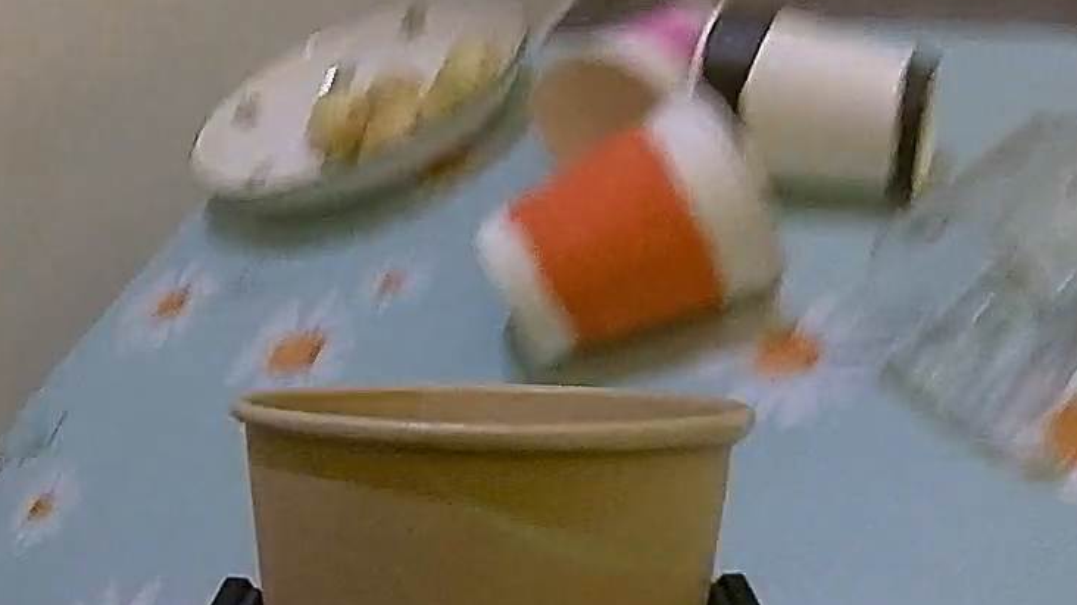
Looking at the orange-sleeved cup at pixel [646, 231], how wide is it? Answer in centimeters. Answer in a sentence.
A grasp on the orange-sleeved cup at pixel [646, 231] requires a jaw opening of about 6.5 cm.
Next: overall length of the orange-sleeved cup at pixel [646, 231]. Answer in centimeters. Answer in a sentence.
Taking its longest dimension, the orange-sleeved cup at pixel [646, 231] measures about 9.5 cm.
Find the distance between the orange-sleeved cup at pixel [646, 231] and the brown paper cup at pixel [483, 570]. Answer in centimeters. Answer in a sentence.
Taking depth into account, the orange-sleeved cup at pixel [646, 231] and the brown paper cup at pixel [483, 570] are 21.3 cm apart.
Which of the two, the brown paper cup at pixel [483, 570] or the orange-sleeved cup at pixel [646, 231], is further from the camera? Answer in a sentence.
Comparing the orange-sleeved cup at pixel [646, 231] and the brown paper cup at pixel [483, 570], the more distant object is the orange-sleeved cup.
